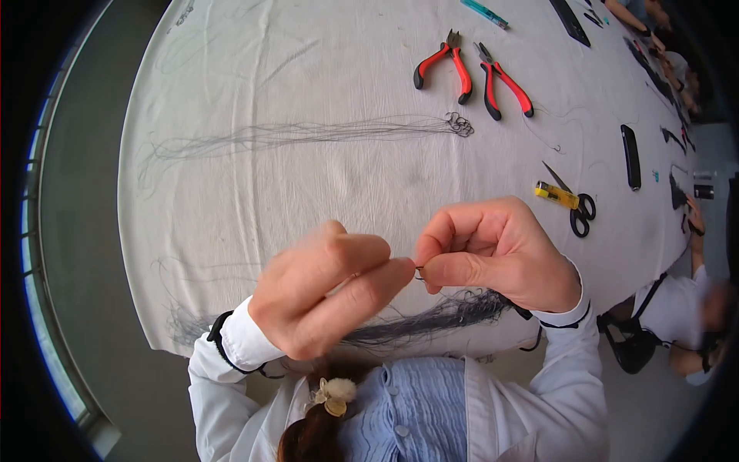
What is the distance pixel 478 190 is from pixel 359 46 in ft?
0.748

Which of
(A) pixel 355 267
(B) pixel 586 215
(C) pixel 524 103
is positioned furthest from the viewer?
(B) pixel 586 215

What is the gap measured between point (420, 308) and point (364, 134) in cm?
20.7

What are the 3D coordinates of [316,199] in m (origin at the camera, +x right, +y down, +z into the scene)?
(-0.073, -0.036, 0.242)

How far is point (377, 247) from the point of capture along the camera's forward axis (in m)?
0.099

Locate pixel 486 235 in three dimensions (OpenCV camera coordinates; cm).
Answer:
(6.0, 0.1, 13.1)

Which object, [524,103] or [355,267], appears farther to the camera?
[524,103]

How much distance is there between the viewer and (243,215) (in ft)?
0.782

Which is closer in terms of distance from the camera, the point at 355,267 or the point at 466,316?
the point at 355,267

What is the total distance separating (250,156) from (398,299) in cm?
23.9

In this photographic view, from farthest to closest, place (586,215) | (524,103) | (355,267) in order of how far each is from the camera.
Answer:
(586,215), (524,103), (355,267)

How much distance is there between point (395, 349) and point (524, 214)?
224 millimetres

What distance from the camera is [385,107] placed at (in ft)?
0.775

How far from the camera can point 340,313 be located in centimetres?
8.5

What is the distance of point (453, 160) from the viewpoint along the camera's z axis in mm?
247

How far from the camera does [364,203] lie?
247mm

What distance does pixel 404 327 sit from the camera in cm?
26.6

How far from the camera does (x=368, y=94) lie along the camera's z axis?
0.761 ft

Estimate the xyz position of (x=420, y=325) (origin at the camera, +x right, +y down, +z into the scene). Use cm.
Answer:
(4.3, 11.0, 26.7)

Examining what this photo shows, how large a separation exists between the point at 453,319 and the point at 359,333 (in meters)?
0.114

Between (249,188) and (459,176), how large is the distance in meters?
0.238

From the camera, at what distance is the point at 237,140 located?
0.226m
